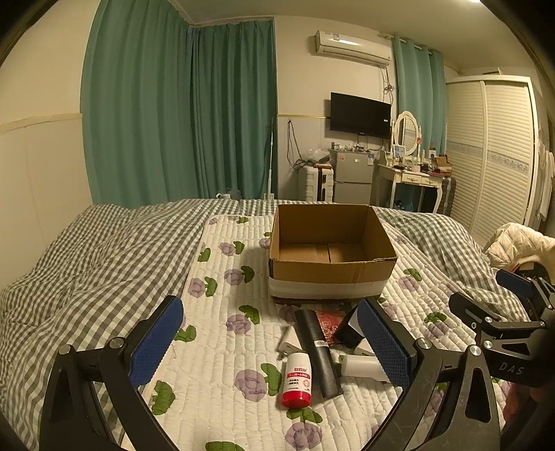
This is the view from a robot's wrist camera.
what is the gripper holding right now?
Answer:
nothing
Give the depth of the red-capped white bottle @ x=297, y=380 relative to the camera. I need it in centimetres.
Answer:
Seen from the camera, the red-capped white bottle @ x=297, y=380 lies at a depth of 21.5 cm.
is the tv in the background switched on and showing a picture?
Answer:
no, the screen is dark
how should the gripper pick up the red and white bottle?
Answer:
gently around the middle, without squeezing hard
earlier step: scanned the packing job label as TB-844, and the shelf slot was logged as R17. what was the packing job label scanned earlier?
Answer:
TB-844
